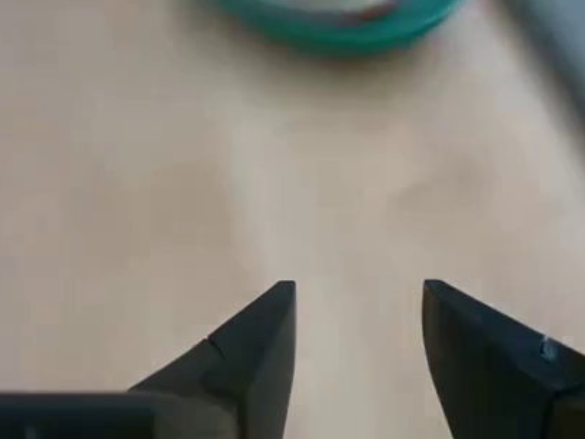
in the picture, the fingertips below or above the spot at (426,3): below
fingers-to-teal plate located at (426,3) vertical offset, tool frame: 89 mm up
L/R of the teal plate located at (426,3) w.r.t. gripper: right
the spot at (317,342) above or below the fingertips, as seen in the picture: below
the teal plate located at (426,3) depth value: 375 mm
